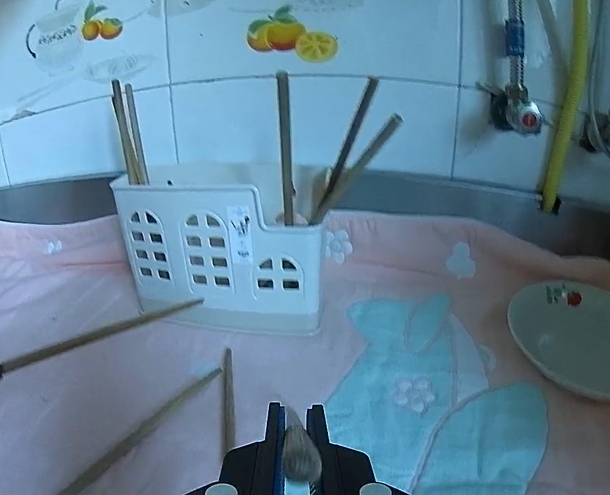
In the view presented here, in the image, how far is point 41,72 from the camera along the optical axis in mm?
449

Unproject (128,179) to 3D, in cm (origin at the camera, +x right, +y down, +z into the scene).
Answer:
(-16.9, -7.1, 36.5)

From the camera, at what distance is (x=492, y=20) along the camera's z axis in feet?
1.17

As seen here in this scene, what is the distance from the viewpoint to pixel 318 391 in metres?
0.30

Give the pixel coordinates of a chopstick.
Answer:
[302, 449]

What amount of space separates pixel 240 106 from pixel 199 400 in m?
0.33

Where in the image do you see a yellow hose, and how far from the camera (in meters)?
(578,45), 0.315 meters

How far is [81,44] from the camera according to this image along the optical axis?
0.43m

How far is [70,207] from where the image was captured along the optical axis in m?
0.51

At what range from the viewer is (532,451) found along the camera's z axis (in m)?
0.23

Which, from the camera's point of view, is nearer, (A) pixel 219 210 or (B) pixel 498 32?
(A) pixel 219 210

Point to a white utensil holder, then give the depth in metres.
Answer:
(219, 257), 0.342 metres

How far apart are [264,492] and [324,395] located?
0.785ft

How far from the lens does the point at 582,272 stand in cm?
39.0

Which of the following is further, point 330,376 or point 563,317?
point 563,317

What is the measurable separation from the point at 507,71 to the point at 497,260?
0.22 meters

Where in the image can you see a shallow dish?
(589, 344)

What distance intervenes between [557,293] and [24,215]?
0.75 m

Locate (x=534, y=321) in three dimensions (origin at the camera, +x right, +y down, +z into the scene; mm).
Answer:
(234, 66, 358)

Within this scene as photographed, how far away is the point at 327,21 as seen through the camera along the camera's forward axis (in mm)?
392

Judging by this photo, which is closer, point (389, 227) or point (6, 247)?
point (389, 227)
